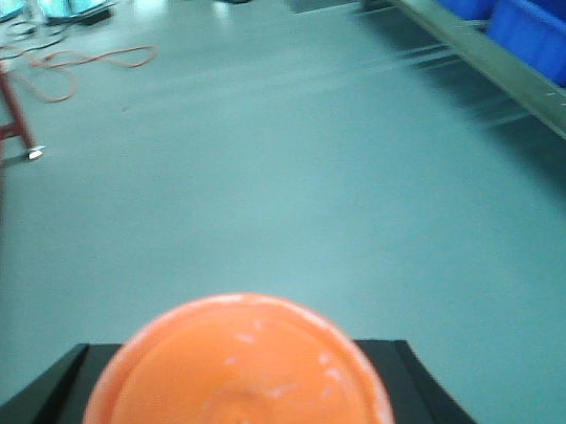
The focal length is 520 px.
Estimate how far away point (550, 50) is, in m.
1.44
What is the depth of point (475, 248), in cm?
147.5
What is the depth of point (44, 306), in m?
1.42
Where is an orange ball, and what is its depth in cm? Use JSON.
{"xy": [239, 400], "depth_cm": 10.3}
